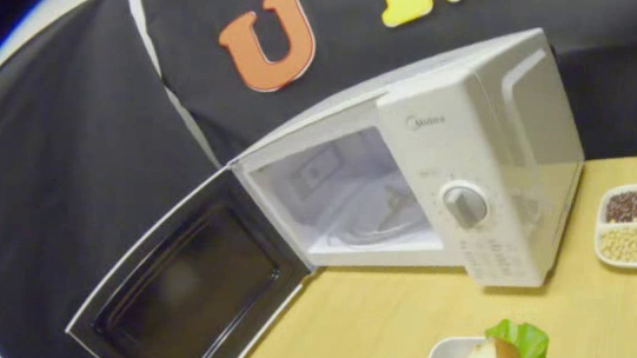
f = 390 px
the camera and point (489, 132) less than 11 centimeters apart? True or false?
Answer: false
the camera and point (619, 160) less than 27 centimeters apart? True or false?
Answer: false
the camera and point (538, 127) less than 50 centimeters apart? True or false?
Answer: true
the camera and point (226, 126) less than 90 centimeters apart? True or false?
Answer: false
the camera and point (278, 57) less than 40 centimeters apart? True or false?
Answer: false
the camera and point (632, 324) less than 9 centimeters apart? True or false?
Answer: false
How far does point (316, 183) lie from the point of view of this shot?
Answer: about 63.6 centimeters
